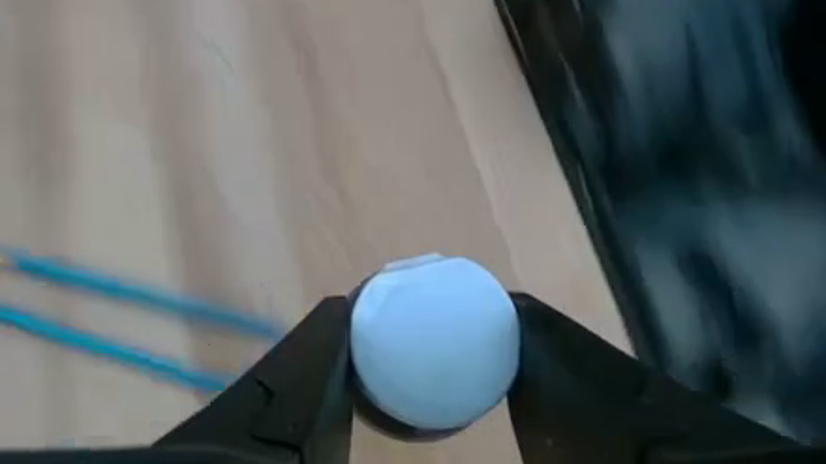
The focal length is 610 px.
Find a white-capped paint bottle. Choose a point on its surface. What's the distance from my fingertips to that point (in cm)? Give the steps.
Where the fingertips would meet: at (421, 315), depth ≈ 11.0 cm
White-capped paint bottle: at (434, 342), depth ≈ 9.3 cm
Forward = object depth - fingertip depth = 9.3 - 11.0 = -1.7 cm
Right of the fingertips ≈ 0.1 cm
Down from the fingertips ≈ 0.1 cm
Straight-line distance = sqrt(forward^2 + right^2 + down^2) = sqrt((-1.7)^2 + 0.1^2 + 0.1^2) = 1.7 cm
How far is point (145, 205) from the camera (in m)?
0.24
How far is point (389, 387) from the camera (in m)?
0.09
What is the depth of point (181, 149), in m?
0.26
